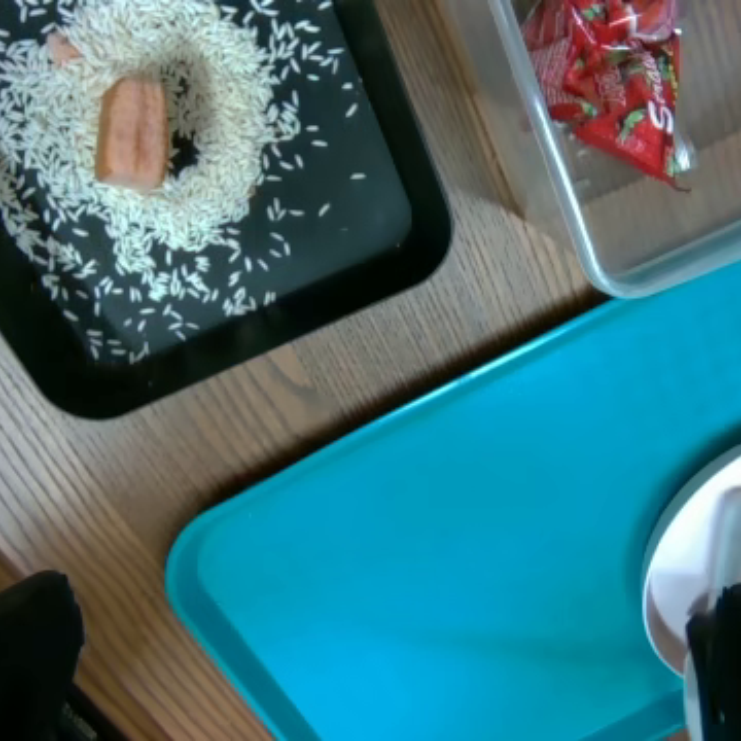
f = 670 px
left/right distance from the fingertips to the black tray at 346,276
left 24mm

distance from camera to the teal tray at 402,589?
384mm

find the forward offset of the black tray at 346,276 from the fingertips along the approach axis
232mm

